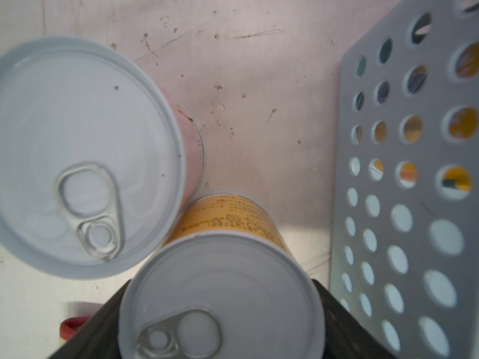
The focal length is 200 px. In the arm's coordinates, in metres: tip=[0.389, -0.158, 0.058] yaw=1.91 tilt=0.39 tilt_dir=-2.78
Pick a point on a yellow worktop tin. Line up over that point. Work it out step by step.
Yellow worktop tin: pixel (221, 295)
Spot straight below the gripper: (224, 291)
Offset right in the image ≈ -0.001 m
Offset up in the image ≈ 0.012 m
Image right, in the arm's axes = (cos(yaw), sin(yaw)) = (cos(1.91), sin(1.91)) = (-0.333, 0.943)
Image up, in the arm's axes = (-sin(yaw), cos(yaw)) = (-0.943, -0.333)
Move = offset right × image right + offset up × image up = -0.001 × (-0.333, 0.943) + 0.012 × (-0.943, -0.333) = (-0.011, -0.005) m
Goal = tip + move = (0.389, -0.158) + (-0.011, -0.005) = (0.378, -0.163) m
Length of the move = √((-0.011)² + (-0.005)²) = 0.012 m
Lined up before moving (within 0.02 m)? 0.012 < 0.02, so yes
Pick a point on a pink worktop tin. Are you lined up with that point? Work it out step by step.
Pink worktop tin: pixel (72, 155)
Spot straight below the gripper: (224, 291)
Offset right in the image ≈ -0.050 m
Offset up in the image ≈ 0.060 m
Image right, in the arm's axes = (cos(yaw), sin(yaw)) = (cos(1.91), sin(1.91)) = (-0.333, 0.943)
Image up, in the arm's axes = (-sin(yaw), cos(yaw)) = (-0.943, -0.333)
Move = offset right × image right + offset up × image up = -0.050 × (-0.333, 0.943) + 0.060 × (-0.943, -0.333) = (-0.040, -0.067) m
Goal = tip + move = (0.389, -0.158) + (-0.040, -0.067) = (0.349, -0.225) m
Length of the move = √((-0.040)² + (-0.067)²) = 0.078 m
Lined up (within 0.02 m)? 0.078 ≥ 0.02, so no
